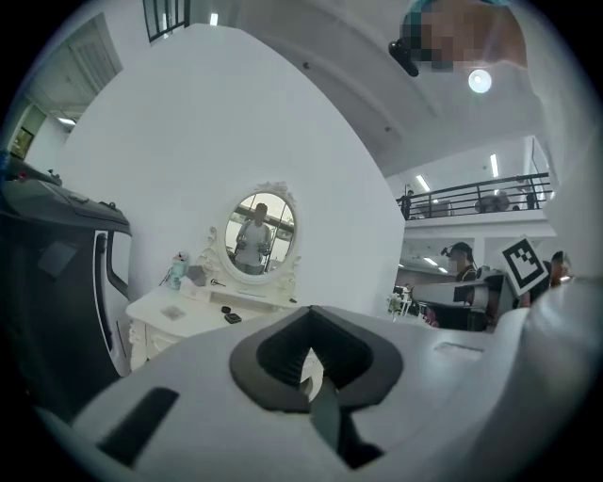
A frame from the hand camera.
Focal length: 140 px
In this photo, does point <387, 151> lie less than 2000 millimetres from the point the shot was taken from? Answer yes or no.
No.

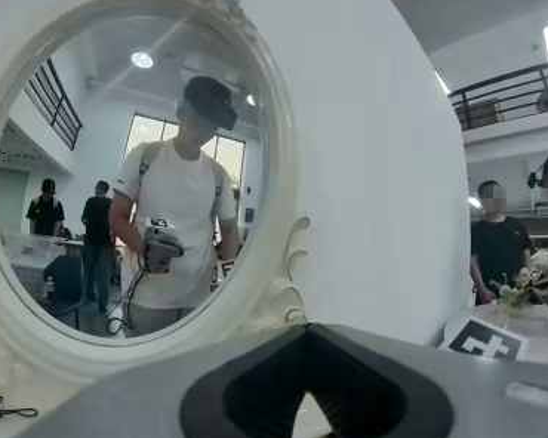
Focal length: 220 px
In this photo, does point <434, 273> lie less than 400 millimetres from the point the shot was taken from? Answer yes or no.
No.

